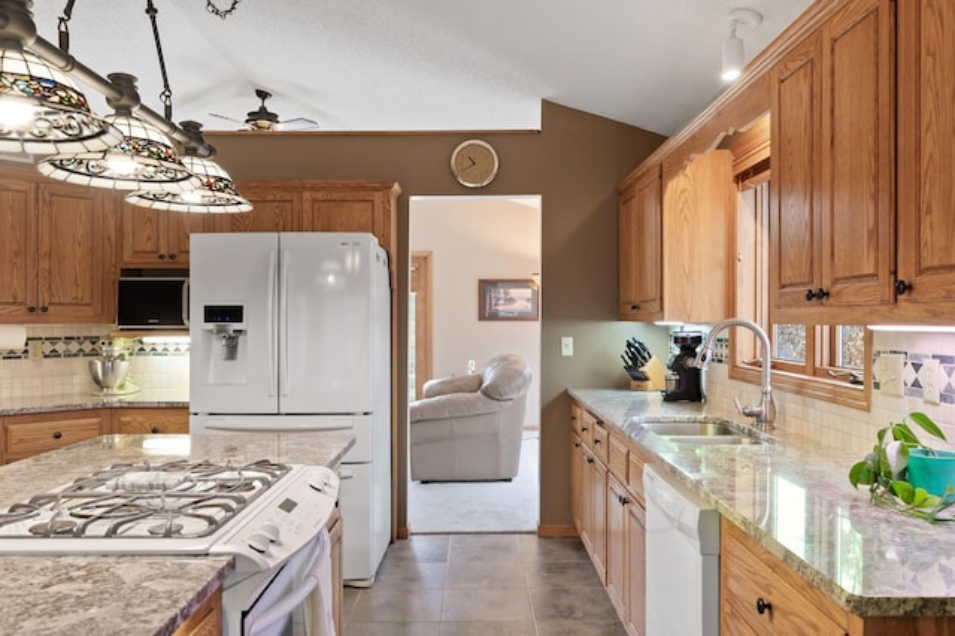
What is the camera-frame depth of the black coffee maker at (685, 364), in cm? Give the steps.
Opposite edges: (682, 335), (682, 401)
Physical size parallel to the image plane ≈ 34.1 cm
Size in pixels = 401 - 335 = 66 px
Focal length ≈ 610 px
Depth = focal length × physical size / size in pixels = 610 × 34.1 / 66 = 315.2 cm
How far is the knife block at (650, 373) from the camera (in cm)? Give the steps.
Opposite edges: (629, 373), (666, 373)
Physical size parallel to the image plane ≈ 21.9 cm
Size in pixels = 666 - 629 = 37 px
Depth = focal length × physical size / size in pixels = 610 × 21.9 / 37 = 361.1 cm
